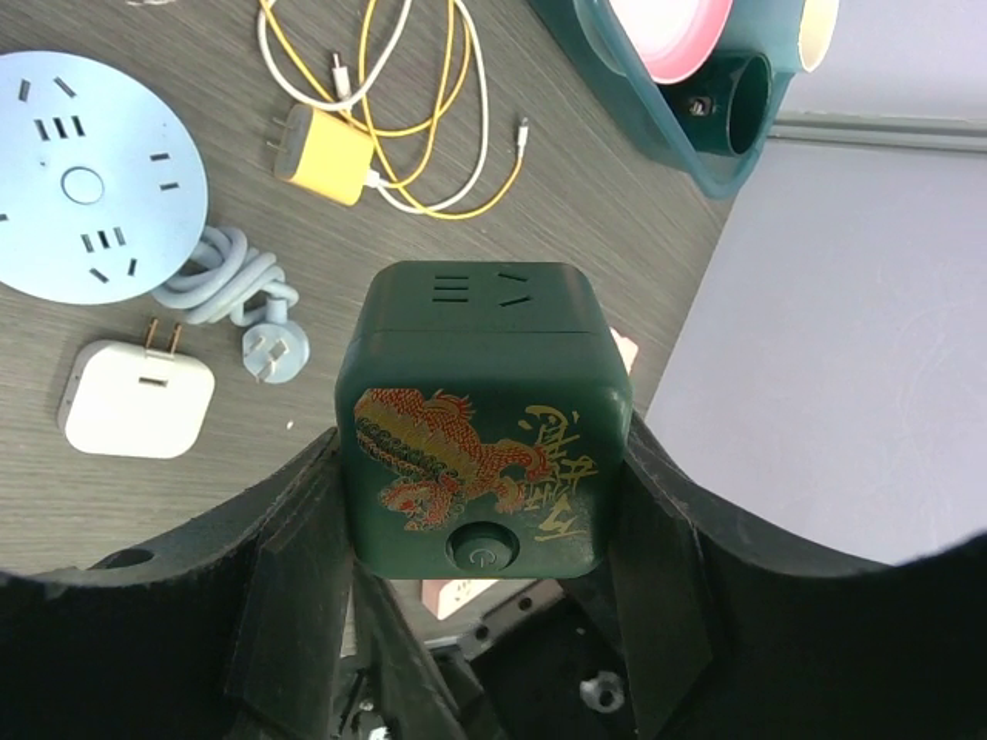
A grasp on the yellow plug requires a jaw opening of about 48 mm.
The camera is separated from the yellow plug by 327 mm.
